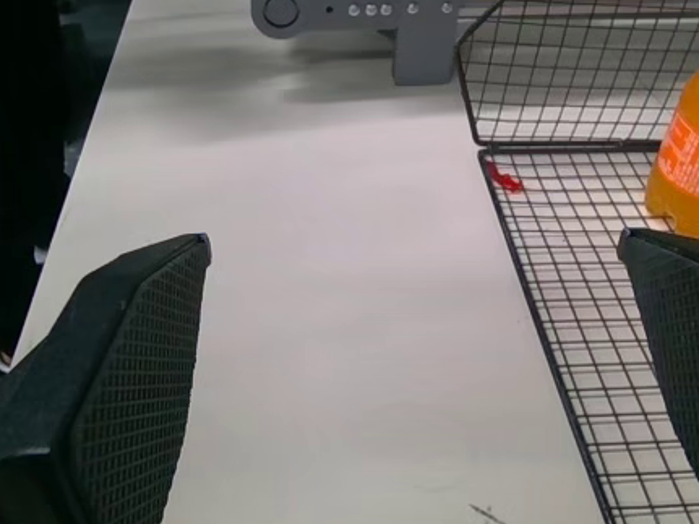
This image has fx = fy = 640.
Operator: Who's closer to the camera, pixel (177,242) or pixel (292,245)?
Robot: pixel (177,242)
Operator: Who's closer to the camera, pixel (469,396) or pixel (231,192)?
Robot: pixel (469,396)
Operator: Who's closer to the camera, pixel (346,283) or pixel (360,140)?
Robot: pixel (346,283)
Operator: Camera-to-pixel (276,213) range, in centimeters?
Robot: 35.8 cm
